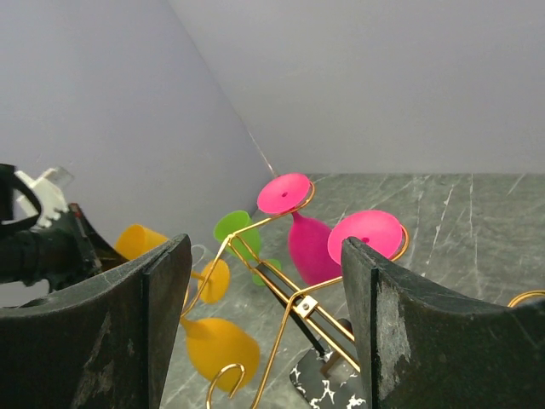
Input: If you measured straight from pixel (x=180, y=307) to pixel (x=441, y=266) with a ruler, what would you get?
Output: roughly 58 centimeters
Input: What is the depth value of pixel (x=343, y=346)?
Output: roughly 28 centimeters
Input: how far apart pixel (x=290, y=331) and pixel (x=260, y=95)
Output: roughly 58 centimeters
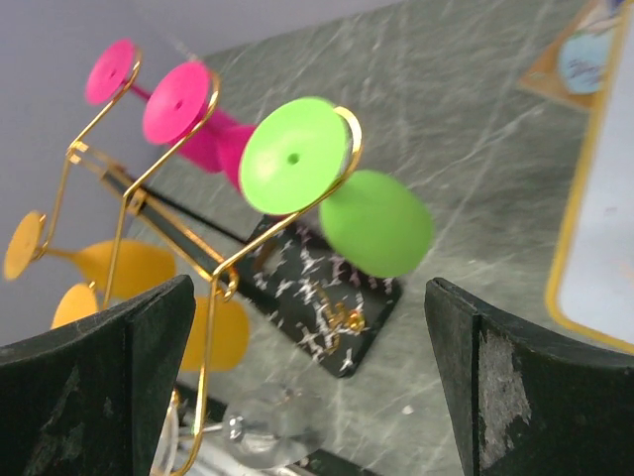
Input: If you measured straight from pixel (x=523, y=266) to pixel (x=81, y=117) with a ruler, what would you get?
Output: roughly 84 centimeters
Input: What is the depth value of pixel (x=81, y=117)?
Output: roughly 78 centimeters
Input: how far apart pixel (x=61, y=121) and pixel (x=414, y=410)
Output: roughly 81 centimeters
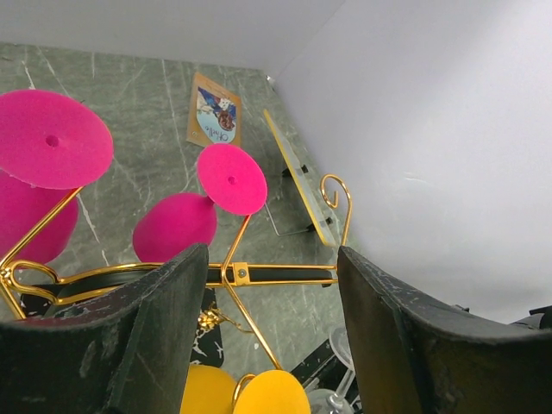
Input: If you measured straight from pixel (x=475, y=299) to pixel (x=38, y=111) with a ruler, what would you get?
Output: roughly 88 centimeters
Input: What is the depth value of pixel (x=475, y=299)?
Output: roughly 77 centimeters
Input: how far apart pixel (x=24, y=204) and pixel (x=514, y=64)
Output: roughly 80 centimeters
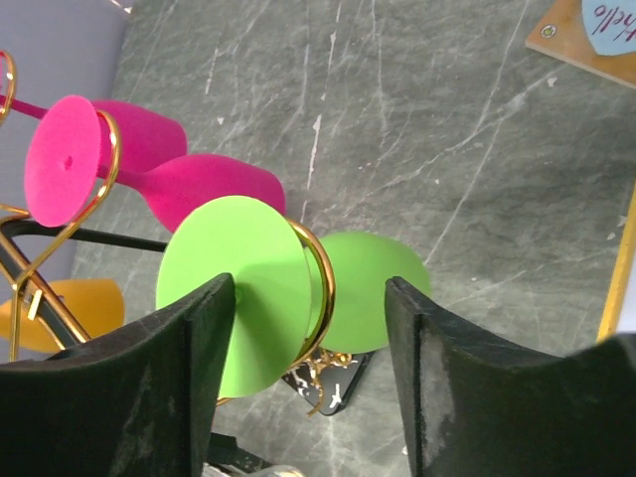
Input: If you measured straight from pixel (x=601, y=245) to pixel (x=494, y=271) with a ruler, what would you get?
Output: roughly 9 centimeters
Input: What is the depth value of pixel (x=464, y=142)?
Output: roughly 41 centimeters
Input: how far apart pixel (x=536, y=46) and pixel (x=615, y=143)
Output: roughly 12 centimeters
